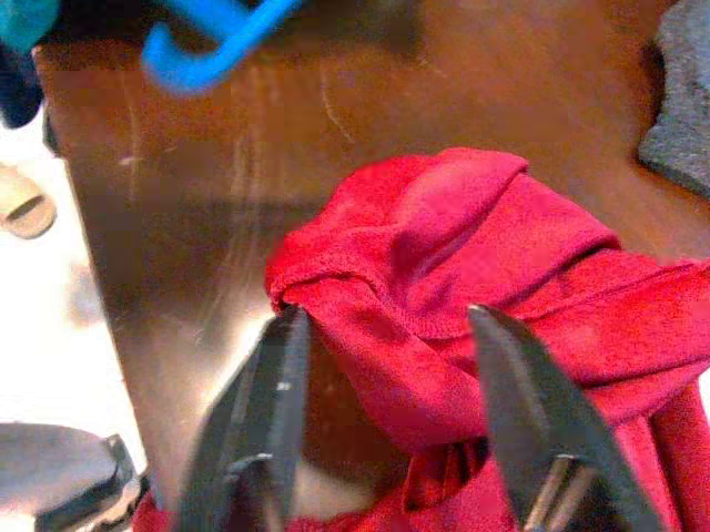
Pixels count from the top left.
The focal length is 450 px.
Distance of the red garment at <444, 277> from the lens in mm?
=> 163 millimeters
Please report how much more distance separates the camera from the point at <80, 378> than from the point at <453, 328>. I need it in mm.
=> 636 millimeters
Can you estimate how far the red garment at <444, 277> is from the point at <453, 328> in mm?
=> 20 millimeters
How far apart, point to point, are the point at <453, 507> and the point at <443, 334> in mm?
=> 51 millimeters
